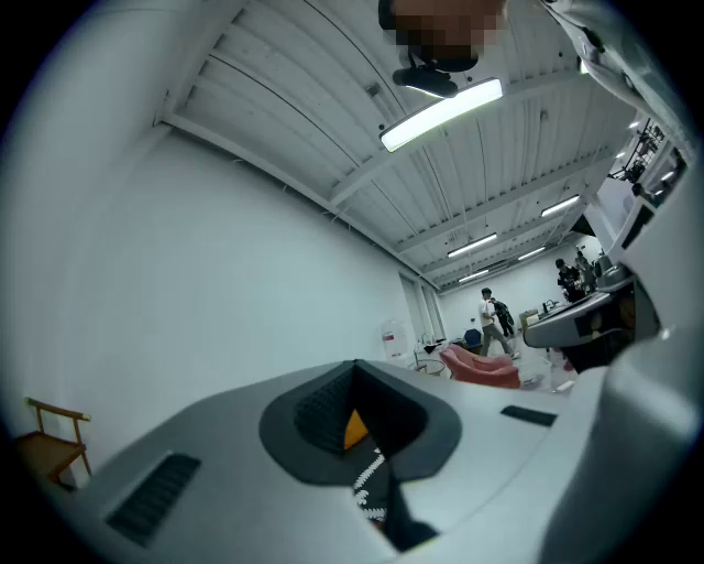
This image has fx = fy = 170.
Q: distance between pixel <250, 185> and pixel <398, 358>?
[1] 2.40 meters [2] 3.59 meters
Answer: [1] 2.40 meters
What's the distance to pixel <398, 358> from the camera position?
[1] 0.95 meters [2] 1.86 meters
Answer: [2] 1.86 meters
From the camera, how far is pixel <218, 258>?
[1] 0.52 meters [2] 1.49 meters [3] 0.30 meters [4] 0.88 meters
Answer: [4] 0.88 meters
What's the camera-distance offset of pixel <381, 278> beyond pixel <369, 354>?
[1] 0.48 meters [2] 3.87 meters [3] 1.93 meters [4] 0.96 meters
Answer: [4] 0.96 meters
how far is it pixel <369, 354> to pixel <342, 245>
[1] 2.19 meters [2] 3.52 meters [3] 5.64 meters [4] 1.37 meters
Answer: [4] 1.37 meters
Distance from camera to pixel <382, 221>: does it exceed 2 meters?
[1] Yes [2] No
Answer: [1] Yes
From pixel <382, 221>, how far is pixel <381, 278>?
[1] 0.51 meters [2] 0.92 meters [3] 1.65 meters
Answer: [2] 0.92 meters
distance camera pixel <342, 245>
[1] 3.64 meters [2] 1.24 meters [3] 2.12 meters [4] 6.23 meters
Answer: [3] 2.12 meters
